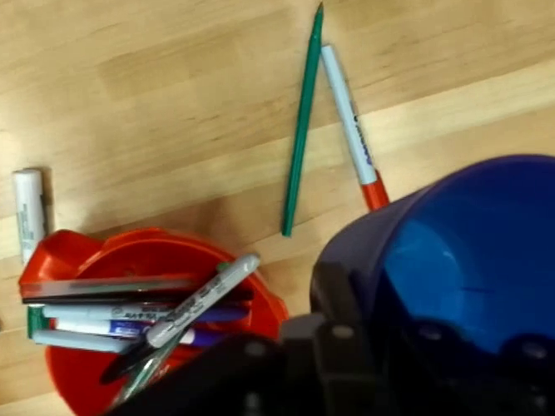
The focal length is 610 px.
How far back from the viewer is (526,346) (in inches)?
4.83

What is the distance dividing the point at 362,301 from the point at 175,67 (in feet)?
0.928

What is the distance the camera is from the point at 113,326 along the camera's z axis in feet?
1.154

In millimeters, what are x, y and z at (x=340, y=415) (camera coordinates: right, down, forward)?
(10, 32, 92)

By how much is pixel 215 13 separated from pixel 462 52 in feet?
0.510

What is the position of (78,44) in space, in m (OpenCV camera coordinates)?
(-0.127, -0.105, 0.390)

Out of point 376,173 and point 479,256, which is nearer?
point 479,256

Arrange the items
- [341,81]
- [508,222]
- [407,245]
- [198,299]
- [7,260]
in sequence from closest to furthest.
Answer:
[508,222] < [407,245] < [198,299] < [341,81] < [7,260]

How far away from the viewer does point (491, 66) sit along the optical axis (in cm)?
39.3

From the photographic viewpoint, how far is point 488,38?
0.390 meters

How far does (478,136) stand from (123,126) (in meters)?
0.229

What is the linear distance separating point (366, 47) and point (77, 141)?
196mm

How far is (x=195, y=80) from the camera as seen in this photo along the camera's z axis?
1.292 ft

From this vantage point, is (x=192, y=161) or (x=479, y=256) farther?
(x=192, y=161)

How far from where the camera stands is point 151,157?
15.81 inches

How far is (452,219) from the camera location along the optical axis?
0.752ft

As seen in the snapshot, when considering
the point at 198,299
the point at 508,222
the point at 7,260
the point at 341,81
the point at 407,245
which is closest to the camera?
the point at 508,222

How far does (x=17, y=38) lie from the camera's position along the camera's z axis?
0.389 m

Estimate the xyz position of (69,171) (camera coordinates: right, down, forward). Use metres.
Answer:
(-0.140, -0.024, 0.404)

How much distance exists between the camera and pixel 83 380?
0.356m

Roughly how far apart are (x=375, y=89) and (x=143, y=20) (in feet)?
0.502

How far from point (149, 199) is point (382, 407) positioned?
1.085ft

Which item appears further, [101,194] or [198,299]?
[101,194]
